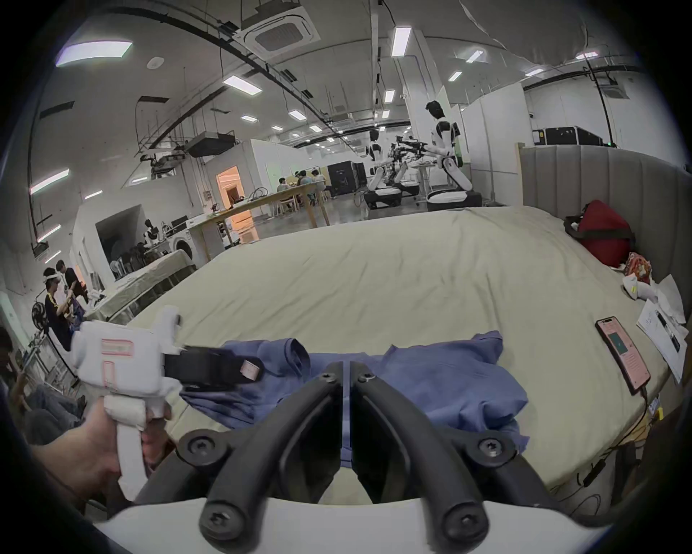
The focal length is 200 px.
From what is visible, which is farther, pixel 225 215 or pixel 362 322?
pixel 225 215

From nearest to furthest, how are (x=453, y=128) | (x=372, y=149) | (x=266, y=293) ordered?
(x=266, y=293) → (x=453, y=128) → (x=372, y=149)

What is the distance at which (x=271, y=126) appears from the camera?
20.973 feet

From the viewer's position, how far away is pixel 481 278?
382mm

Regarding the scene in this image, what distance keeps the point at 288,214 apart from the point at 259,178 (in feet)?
5.637

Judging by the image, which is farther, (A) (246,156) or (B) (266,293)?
(A) (246,156)

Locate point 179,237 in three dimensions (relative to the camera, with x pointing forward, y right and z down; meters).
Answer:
(2.143, -2.267, -0.546)

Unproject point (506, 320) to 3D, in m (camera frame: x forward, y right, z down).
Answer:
(0.266, 0.266, 0.071)

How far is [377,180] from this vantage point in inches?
138.38

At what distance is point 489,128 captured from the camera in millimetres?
1959

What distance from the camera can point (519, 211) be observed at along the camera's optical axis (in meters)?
0.756

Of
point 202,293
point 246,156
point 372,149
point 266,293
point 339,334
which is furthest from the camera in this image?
point 246,156

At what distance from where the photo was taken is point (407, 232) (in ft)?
2.490

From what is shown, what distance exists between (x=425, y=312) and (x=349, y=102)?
9.368 meters

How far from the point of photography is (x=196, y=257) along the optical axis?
2.285 metres

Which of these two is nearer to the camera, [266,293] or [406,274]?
[406,274]

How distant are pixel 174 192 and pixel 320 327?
27.874 feet

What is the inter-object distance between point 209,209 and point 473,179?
8166 mm

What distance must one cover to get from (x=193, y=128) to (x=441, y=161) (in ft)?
27.016

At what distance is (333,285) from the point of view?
501 mm

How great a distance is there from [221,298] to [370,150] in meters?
3.614

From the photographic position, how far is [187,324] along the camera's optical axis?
0.471m

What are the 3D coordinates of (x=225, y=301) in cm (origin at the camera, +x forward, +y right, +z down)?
(55.3, -36.7, 7.3)
